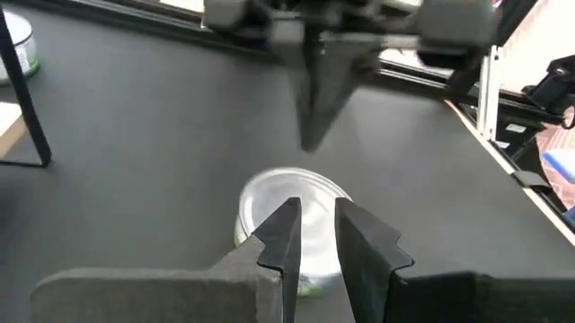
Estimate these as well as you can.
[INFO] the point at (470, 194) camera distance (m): 0.326
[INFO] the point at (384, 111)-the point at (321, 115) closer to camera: point at (321, 115)
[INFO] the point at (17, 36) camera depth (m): 0.246
